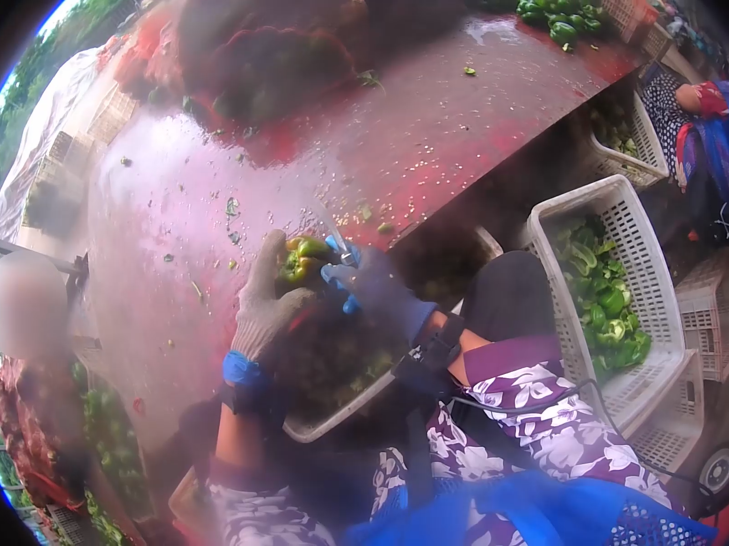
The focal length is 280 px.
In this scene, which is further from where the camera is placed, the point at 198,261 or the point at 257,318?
the point at 198,261

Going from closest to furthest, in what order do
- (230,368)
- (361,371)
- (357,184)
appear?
(230,368) → (357,184) → (361,371)

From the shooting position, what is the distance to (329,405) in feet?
1.800

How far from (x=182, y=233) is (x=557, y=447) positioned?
27.49 inches

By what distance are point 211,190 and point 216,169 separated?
0.053 m

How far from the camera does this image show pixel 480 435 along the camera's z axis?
298mm

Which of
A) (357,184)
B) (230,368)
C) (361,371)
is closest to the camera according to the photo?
(230,368)

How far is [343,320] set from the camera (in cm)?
53.1

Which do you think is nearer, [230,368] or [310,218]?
[230,368]

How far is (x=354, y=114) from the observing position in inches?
18.99

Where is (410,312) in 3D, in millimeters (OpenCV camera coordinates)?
(46, 39, 277)

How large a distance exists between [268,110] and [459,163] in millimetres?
430

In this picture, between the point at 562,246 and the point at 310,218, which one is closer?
the point at 310,218

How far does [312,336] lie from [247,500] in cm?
36.9

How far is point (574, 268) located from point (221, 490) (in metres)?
0.776

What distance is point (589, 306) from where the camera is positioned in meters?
0.507

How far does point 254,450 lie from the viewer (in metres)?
0.265

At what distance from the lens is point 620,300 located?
1.592ft

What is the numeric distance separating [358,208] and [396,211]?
5.9 centimetres

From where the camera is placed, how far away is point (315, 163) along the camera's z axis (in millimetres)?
469

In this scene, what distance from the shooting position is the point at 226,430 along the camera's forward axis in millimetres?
262

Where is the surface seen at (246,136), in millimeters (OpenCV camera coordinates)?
(-262, -301, 524)

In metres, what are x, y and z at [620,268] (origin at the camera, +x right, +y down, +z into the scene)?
(0.666, -0.023, 0.507)
